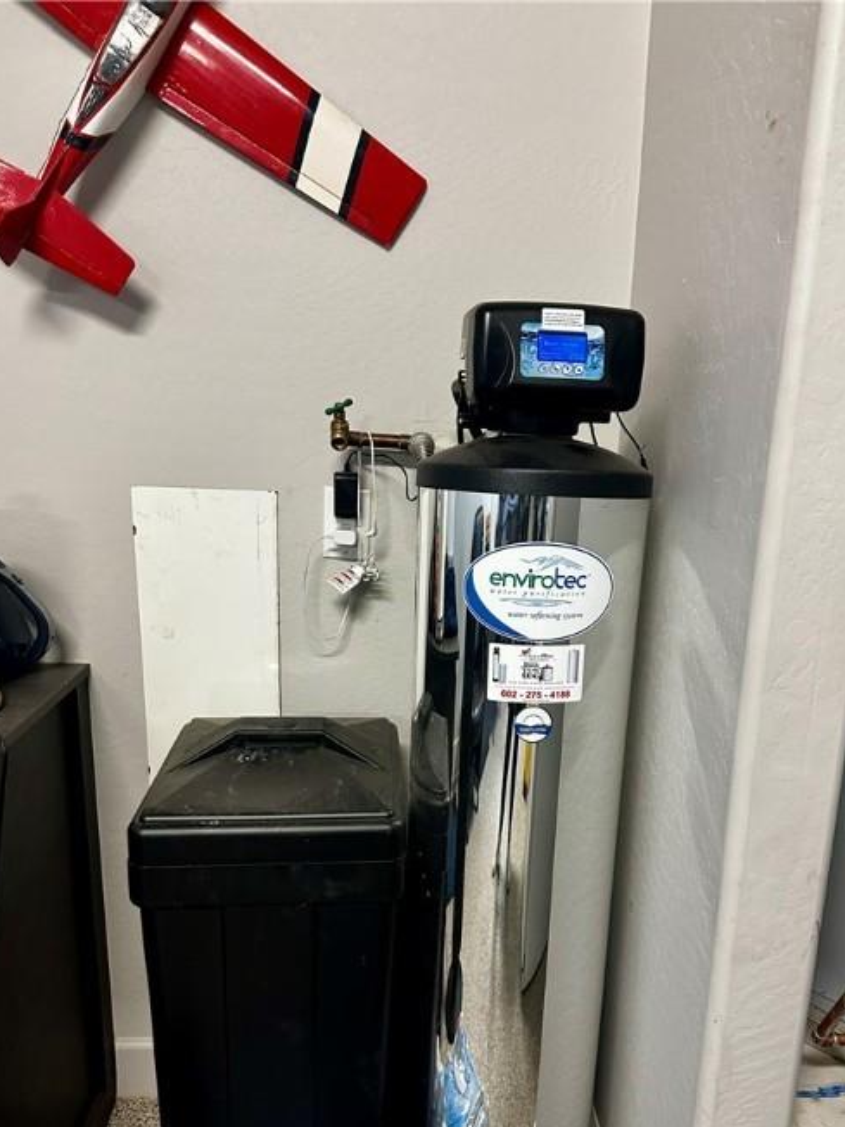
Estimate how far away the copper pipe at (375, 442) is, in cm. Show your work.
Opposite edges: (330, 441), (410, 441)
Actual span ≈ 12.7 cm
Span in the image = 410 − 330 = 80 px
Focal length ≈ 830 px
Distance = focal length × actual span ÷ span in the image = 830 × 12.7 ÷ 80 = 131.8 cm
